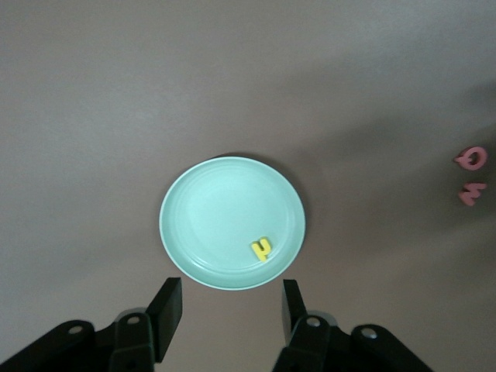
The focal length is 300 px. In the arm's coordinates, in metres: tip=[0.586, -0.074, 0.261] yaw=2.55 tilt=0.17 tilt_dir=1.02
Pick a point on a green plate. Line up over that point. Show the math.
Green plate: pixel (218, 209)
Spot straight below the gripper: (241, 185)
Offset right in the image ≈ -0.034 m
Offset up in the image ≈ -0.035 m
Image right, in the arm's axes = (cos(yaw), sin(yaw)) = (cos(2.55), sin(2.55)) = (-0.830, 0.558)
Image up, in the arm's axes = (-sin(yaw), cos(yaw)) = (-0.558, -0.830)
Move = offset right × image right + offset up × image up = -0.034 × (-0.830, 0.558) + (-0.035) × (-0.558, -0.830) = (0.048, 0.010) m
New position = tip + move = (0.586, -0.074) + (0.048, 0.010) = (0.634, -0.064) m
Length of the move = √(0.048² + 0.010²) = 0.049 m
Lined up to begin with (within 0.02 m)? 0.049 ≥ 0.02, so no
